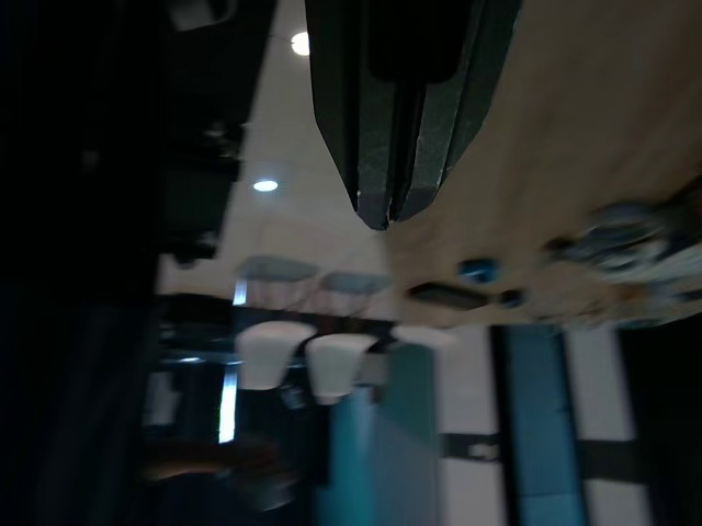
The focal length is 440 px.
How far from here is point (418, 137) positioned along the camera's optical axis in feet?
0.25

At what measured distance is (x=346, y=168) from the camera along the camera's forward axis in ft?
0.27

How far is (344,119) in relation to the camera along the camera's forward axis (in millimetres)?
73

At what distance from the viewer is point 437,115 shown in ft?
0.24

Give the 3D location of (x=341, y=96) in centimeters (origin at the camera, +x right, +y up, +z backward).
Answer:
(-0.1, 2.8, -7.0)

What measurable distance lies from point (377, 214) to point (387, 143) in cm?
2.2

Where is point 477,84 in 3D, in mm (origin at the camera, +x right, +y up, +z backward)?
(20, 29, -68)

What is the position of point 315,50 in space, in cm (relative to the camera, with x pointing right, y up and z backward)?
(-0.5, 3.4, -6.6)

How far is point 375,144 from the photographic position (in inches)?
3.05

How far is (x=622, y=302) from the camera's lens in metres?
0.92

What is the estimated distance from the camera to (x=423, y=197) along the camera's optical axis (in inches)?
3.59

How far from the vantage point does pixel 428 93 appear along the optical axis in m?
0.07

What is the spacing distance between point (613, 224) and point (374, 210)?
0.55 metres

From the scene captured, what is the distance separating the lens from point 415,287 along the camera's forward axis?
2.977 ft
